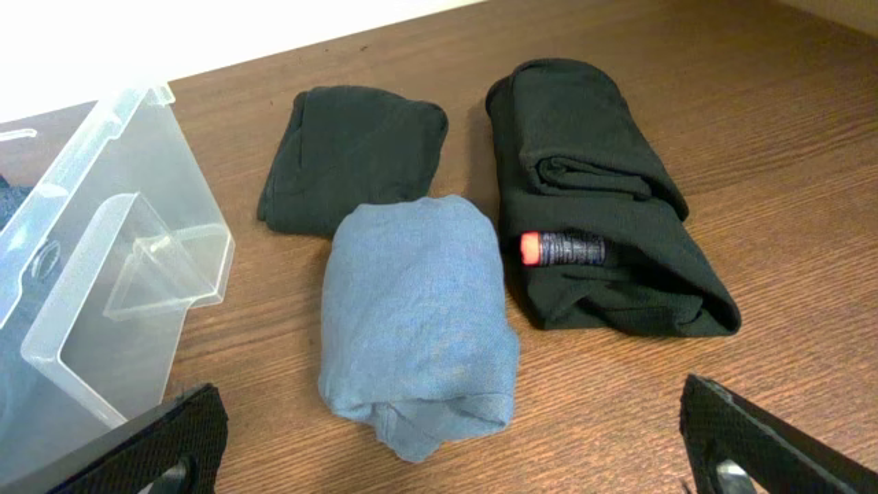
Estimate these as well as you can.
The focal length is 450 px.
Along its longest axis, the blue cloth seen at (419,365) measures 5.0 inches.
Of the dark cloth seen at (583,179) and the blue cloth seen at (419,365), nearest the camera position is the blue cloth.
The span of the blue cloth seen at (419,365) from edge to edge is 3.5 inches.
